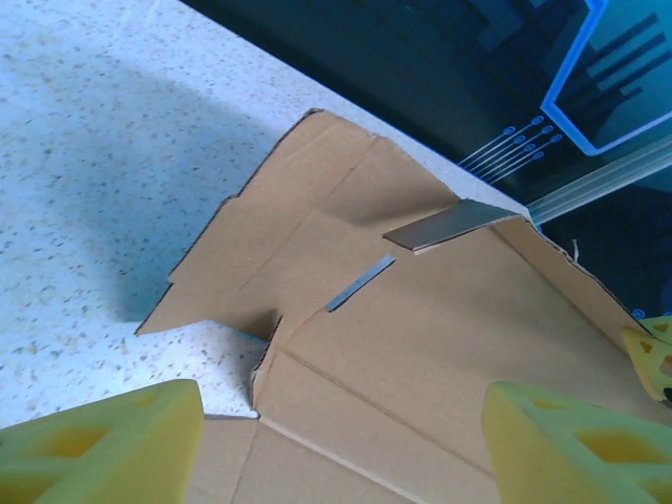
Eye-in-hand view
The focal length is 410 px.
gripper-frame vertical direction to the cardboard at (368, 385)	down
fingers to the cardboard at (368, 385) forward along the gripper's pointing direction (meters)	0.153
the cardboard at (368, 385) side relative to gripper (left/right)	right
